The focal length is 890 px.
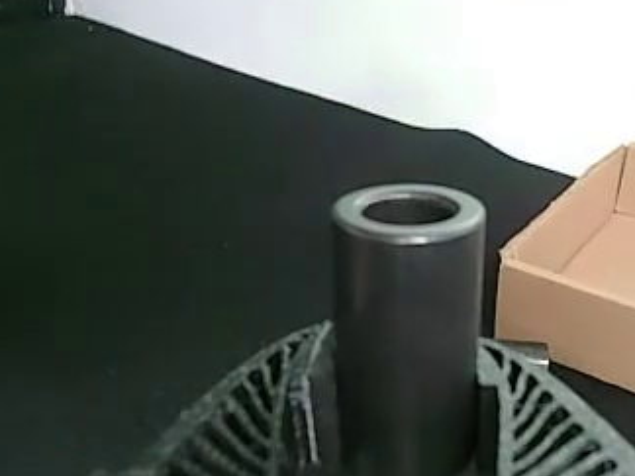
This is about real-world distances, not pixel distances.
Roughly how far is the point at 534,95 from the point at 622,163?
0.217ft

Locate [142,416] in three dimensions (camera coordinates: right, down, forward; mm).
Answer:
(-49, 51, 263)

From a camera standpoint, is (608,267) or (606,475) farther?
(608,267)

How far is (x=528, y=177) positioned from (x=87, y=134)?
0.681 feet

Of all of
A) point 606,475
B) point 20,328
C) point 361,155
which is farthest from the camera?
point 361,155

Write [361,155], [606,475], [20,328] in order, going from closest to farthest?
[606,475] < [20,328] < [361,155]

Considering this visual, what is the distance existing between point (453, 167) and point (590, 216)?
0.302 ft

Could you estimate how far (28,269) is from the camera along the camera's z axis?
13.08 inches

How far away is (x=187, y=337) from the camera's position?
0.295m

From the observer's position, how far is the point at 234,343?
291 millimetres

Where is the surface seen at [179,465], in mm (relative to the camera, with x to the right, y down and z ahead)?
(-14, 24, 97)

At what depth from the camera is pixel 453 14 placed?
40.0cm

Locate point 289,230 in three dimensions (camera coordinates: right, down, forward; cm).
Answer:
(-1.1, -0.3, 35.6)

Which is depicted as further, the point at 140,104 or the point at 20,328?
the point at 140,104

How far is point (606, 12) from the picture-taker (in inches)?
14.15

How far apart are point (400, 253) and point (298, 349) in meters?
0.024

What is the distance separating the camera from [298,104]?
47.6cm

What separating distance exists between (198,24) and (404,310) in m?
0.412

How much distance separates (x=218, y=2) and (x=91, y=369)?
10.14 inches

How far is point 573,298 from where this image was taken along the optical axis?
27.2cm

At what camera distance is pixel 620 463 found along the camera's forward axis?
0.095 metres

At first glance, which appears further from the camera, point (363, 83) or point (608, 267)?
point (363, 83)

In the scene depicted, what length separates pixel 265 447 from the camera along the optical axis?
102 mm
